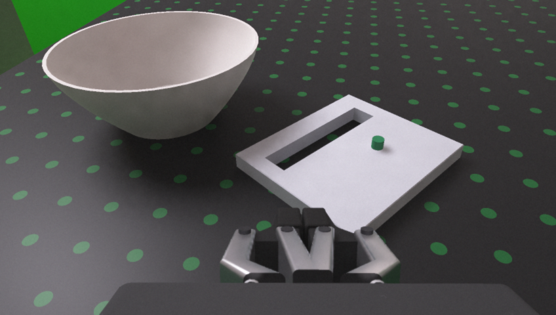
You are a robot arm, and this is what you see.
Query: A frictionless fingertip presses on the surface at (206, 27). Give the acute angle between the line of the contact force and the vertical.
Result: 65°
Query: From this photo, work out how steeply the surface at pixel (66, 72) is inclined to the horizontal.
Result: 62°
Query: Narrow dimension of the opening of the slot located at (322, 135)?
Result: 18 mm
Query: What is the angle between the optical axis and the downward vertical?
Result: 53°
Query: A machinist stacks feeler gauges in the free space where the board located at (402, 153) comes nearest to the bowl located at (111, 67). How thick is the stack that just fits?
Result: 37 mm
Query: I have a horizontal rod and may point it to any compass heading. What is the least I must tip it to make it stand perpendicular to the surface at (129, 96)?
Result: 17°
